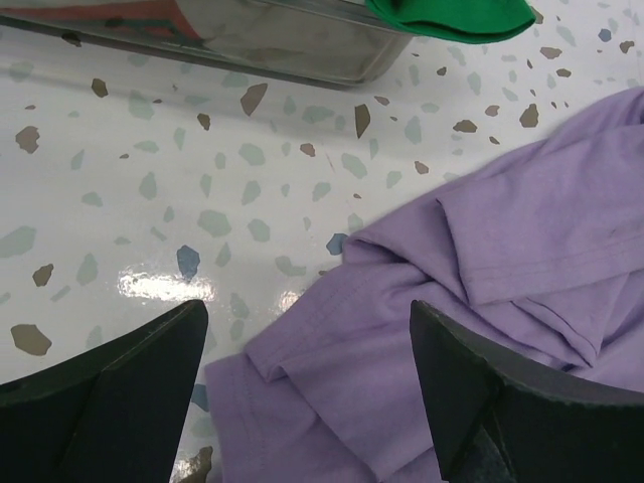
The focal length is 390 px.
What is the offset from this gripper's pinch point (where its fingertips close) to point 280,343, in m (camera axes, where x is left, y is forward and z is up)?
(0.019, 0.069, -0.030)

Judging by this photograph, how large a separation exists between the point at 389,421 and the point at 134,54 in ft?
0.876

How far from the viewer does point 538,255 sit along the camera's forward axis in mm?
242

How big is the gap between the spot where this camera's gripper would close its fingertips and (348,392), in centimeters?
7.7

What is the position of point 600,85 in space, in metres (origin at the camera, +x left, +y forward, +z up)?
(-0.226, 0.323, 0.133)

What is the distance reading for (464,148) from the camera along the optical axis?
279mm

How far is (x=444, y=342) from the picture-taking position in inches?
4.26

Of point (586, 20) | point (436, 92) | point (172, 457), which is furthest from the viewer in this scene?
point (586, 20)

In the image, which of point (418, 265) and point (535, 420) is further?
point (418, 265)

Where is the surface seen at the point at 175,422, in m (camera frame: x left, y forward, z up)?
(0.046, 0.116, -0.053)

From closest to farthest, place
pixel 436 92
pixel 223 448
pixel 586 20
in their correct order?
pixel 223 448 < pixel 436 92 < pixel 586 20

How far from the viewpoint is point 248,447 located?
0.202 m

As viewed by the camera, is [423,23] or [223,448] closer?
[423,23]

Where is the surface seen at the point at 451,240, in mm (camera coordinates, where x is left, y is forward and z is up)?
(-74, 236, 2)

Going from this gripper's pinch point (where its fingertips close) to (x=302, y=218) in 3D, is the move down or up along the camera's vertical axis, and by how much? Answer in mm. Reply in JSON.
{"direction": "up", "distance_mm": 40}

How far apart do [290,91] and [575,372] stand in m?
0.250

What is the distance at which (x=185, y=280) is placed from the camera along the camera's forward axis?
0.720 ft

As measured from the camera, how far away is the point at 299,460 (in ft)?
0.668

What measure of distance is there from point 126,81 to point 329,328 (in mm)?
198

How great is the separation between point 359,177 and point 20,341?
208mm

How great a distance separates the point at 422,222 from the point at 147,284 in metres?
0.165

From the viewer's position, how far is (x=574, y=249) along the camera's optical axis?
0.248 metres

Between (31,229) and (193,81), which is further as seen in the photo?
(193,81)

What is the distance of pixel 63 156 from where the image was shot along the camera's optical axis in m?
0.224

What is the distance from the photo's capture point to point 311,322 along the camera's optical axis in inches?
8.74

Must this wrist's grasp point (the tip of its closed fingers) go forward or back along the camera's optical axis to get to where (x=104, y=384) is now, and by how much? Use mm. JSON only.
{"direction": "back", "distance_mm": 69}

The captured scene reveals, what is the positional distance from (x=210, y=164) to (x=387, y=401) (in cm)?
17.0
